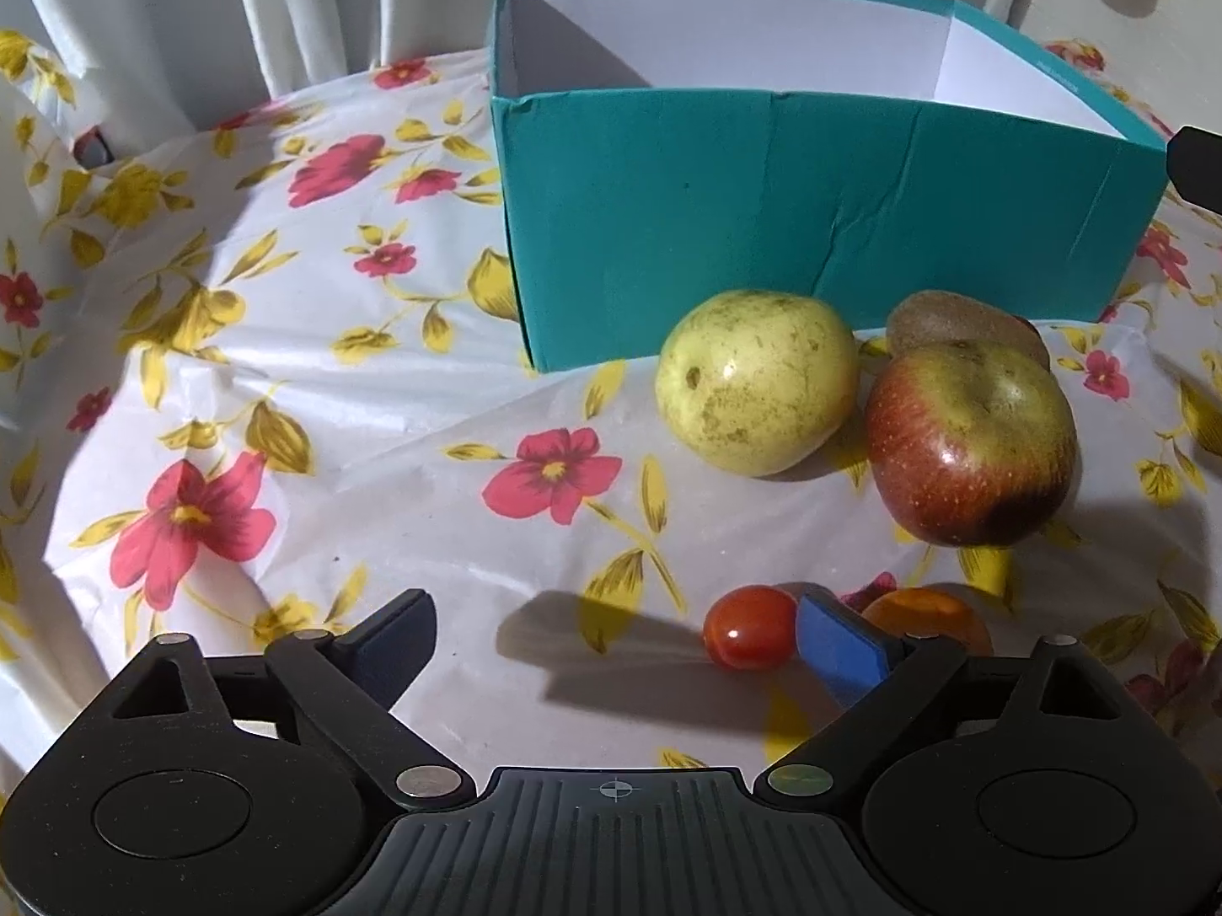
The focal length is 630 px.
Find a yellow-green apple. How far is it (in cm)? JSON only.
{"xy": [756, 381], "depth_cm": 16.6}
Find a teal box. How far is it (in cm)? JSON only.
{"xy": [782, 211], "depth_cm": 18.7}
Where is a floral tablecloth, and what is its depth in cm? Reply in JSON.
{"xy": [291, 361], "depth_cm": 24.7}
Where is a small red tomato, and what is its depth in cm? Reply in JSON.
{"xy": [747, 625], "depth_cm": 15.9}
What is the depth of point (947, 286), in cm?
22.2
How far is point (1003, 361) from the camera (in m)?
0.16
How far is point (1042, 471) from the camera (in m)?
0.15
